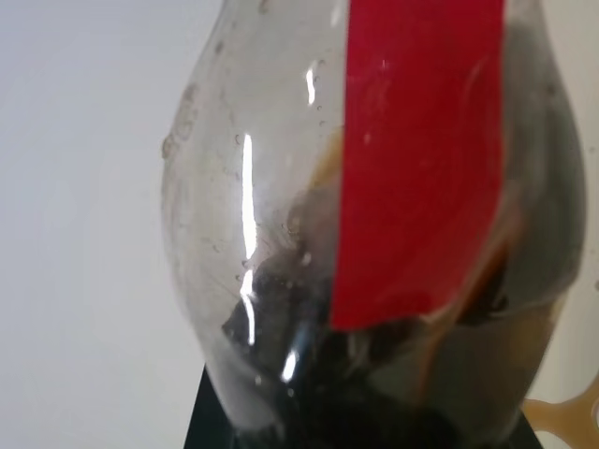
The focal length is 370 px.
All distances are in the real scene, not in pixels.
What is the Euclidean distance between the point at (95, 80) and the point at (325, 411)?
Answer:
31.9 centimetres
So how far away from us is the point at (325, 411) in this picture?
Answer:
6.7 centimetres
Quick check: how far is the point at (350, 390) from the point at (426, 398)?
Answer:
1.4 centimetres
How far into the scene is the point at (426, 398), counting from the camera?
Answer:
7.1 centimetres
